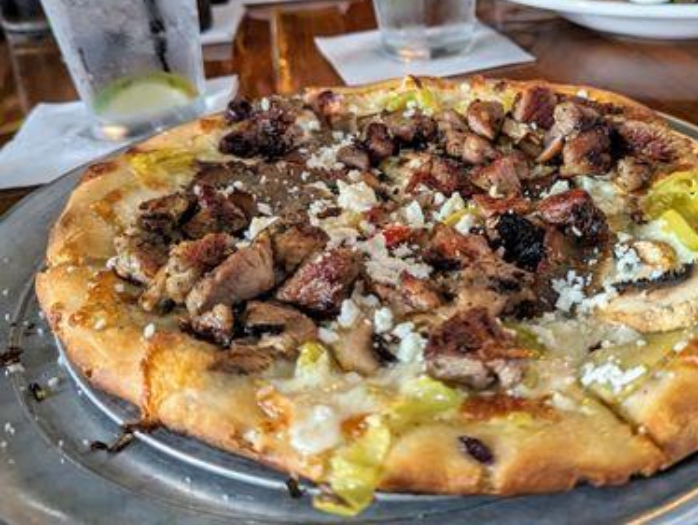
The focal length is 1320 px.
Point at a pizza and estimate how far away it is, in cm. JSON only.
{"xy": [428, 290], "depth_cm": 49.2}
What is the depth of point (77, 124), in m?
0.686
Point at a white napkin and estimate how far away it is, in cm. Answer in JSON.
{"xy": [383, 66], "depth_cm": 75.0}
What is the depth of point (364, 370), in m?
0.467
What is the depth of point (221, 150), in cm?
60.2
